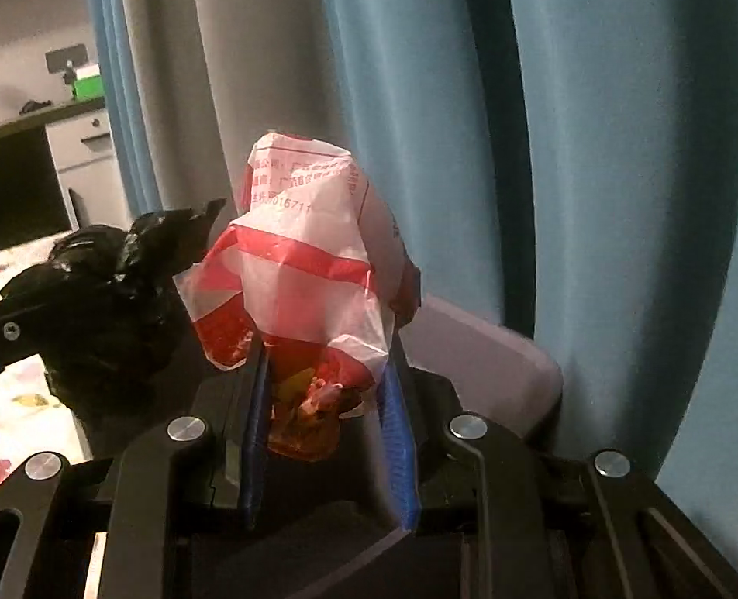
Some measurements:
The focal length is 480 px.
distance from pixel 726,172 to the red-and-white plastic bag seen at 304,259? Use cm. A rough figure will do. 14 centimetres.
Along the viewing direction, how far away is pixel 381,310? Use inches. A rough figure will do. 4 inches.
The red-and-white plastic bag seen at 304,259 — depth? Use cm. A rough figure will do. 10 centimetres.
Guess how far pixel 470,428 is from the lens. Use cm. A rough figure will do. 8 centimetres.
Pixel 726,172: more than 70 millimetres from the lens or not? Yes.
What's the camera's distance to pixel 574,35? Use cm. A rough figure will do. 13 centimetres.
